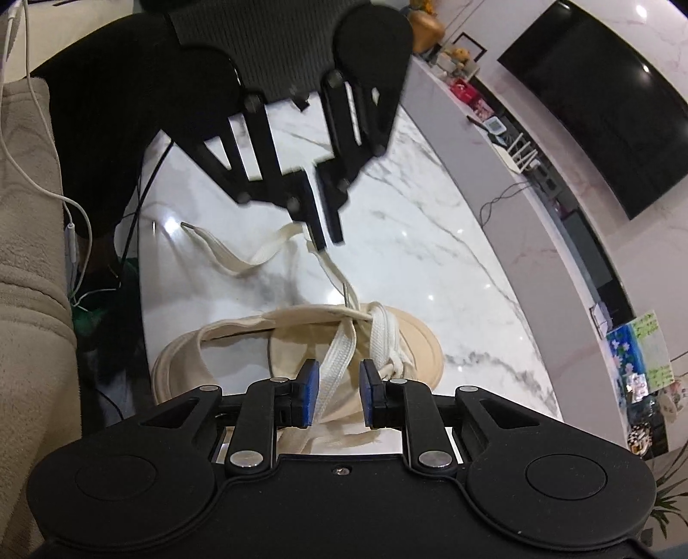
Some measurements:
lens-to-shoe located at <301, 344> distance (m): 0.237
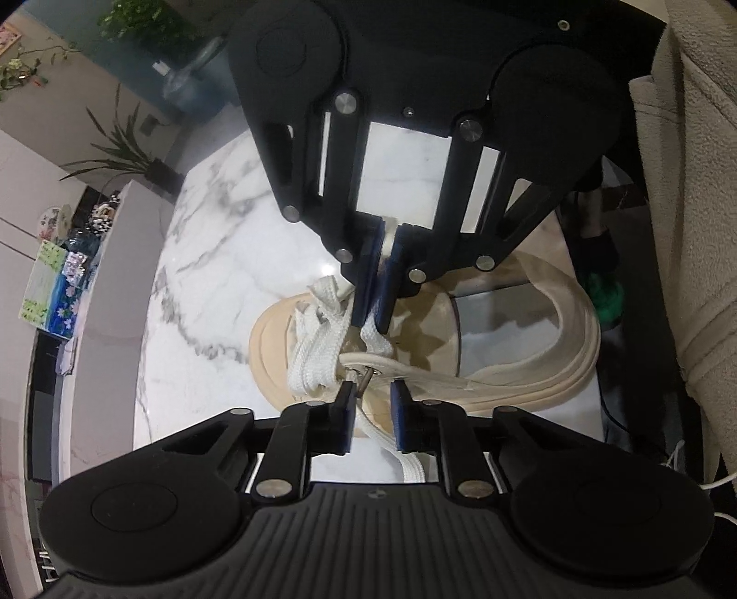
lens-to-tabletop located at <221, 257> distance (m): 0.397
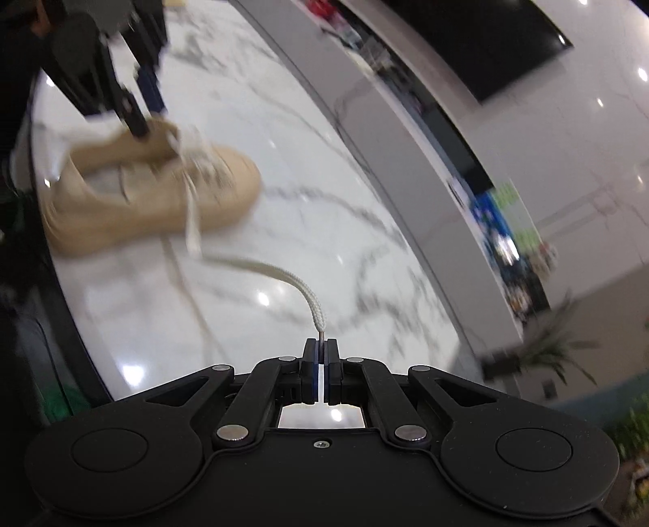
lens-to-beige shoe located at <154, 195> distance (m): 0.213
